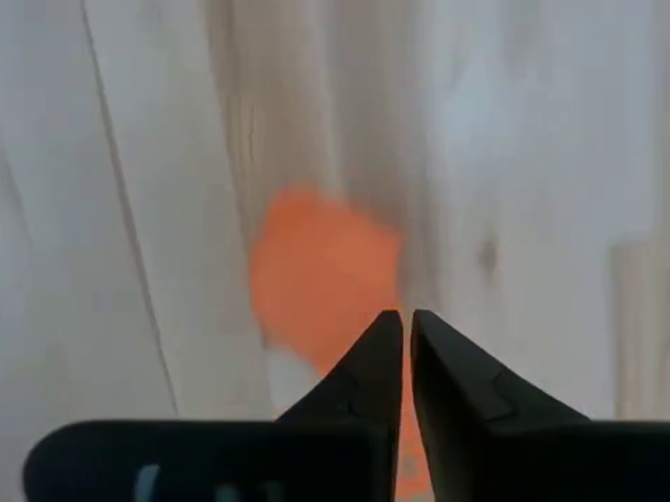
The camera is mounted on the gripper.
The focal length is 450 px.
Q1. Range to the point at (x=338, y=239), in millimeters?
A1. Roughly 190 mm.

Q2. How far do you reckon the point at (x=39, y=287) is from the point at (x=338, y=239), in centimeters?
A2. Around 12.8 cm.

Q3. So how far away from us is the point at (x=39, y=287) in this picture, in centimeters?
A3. The camera is 19.9 cm from the point at (x=39, y=287).

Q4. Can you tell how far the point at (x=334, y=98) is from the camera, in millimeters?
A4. I'd say 180 mm.

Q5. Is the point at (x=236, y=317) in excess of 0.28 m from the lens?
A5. No

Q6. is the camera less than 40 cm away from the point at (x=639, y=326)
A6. Yes

